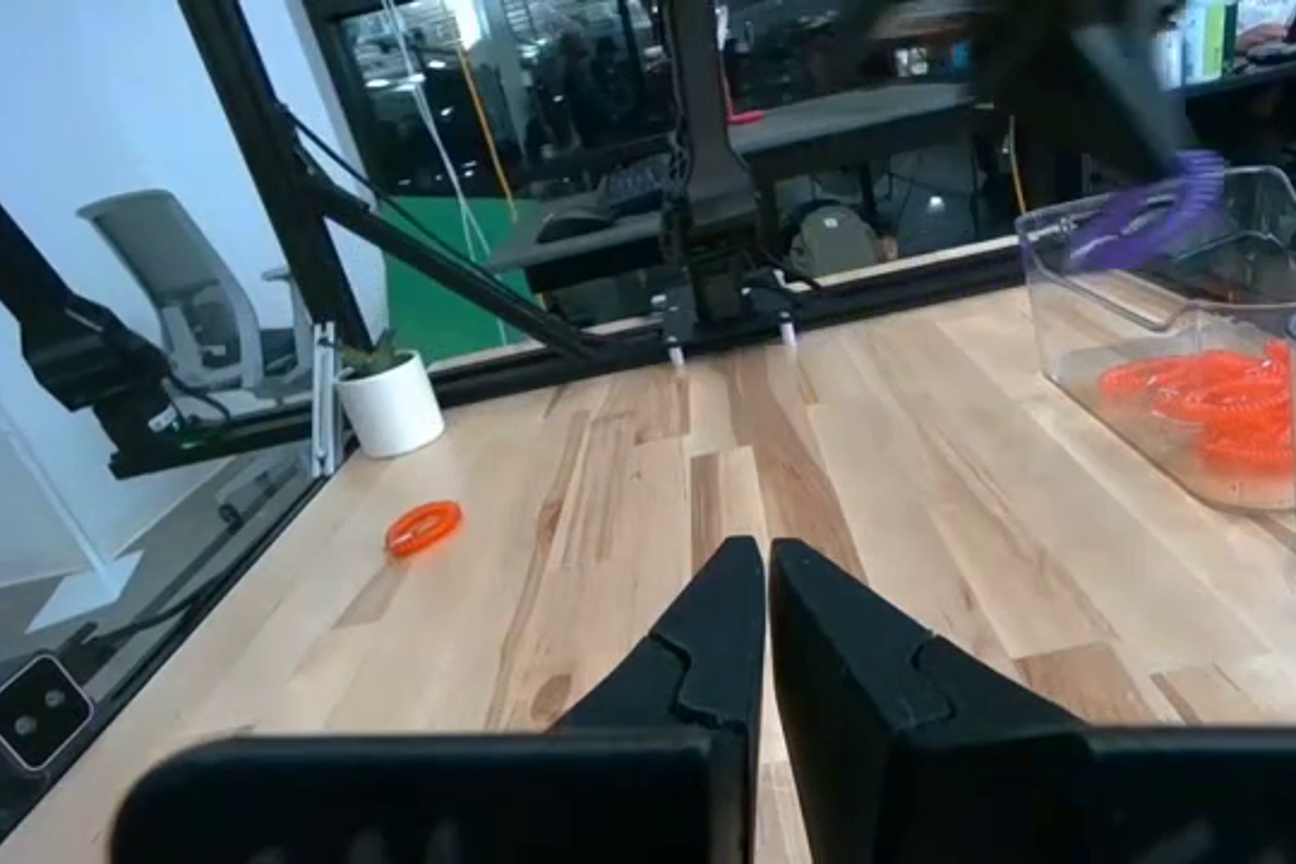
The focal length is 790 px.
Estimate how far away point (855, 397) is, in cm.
58.0
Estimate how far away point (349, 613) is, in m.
0.456
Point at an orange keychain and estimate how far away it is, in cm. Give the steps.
Pixel: (433, 519)
Endpoints: (387, 544), (460, 508)
Size in the image = sqrt((460 - 387)^2 + (544 - 508)^2) = 81 px
Actual size ≈ 5.2 cm
Distance = focal length * actual size / size in the image = 790 * 5.2 / 81 = 50.7 cm
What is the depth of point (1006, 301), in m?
0.702
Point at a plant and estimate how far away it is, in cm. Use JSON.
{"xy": [368, 361], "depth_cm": 66.7}
